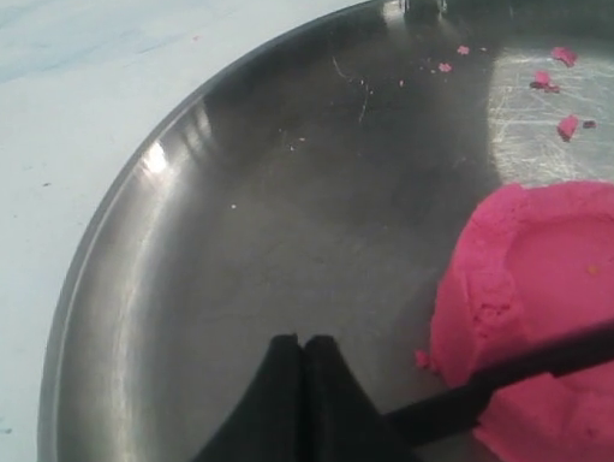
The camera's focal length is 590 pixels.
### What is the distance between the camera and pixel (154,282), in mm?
169

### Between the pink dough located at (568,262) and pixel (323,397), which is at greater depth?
pink dough located at (568,262)

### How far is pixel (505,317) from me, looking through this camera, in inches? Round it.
5

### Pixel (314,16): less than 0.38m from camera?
yes

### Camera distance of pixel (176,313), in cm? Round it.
17

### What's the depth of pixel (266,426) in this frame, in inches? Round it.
3

